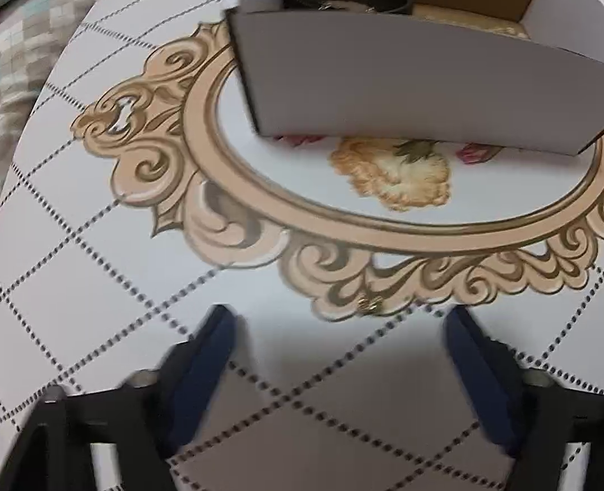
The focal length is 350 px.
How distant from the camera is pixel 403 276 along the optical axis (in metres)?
0.132

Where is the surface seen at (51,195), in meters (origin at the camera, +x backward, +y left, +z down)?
(-0.152, 0.140, -0.024)

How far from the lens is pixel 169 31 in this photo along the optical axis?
0.595ft

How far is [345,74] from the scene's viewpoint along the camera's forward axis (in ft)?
0.367

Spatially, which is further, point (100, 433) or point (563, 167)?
point (563, 167)

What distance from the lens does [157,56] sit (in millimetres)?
175

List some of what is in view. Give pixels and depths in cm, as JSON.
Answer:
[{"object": "white cardboard box", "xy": [426, 88], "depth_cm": 11.4}]

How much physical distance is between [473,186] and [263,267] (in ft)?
0.326

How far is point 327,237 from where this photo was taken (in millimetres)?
138

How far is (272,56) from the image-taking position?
10.4cm

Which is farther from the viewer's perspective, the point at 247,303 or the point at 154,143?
the point at 154,143

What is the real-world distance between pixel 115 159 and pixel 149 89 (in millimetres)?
46

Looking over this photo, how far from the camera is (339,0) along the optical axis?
0.580ft

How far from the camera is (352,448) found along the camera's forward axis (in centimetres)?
11.5

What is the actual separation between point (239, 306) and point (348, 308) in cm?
4.2

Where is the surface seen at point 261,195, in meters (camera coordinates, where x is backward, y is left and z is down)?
(-0.145, 0.017, -0.021)

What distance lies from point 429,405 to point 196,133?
158 millimetres

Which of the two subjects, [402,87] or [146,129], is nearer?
[402,87]
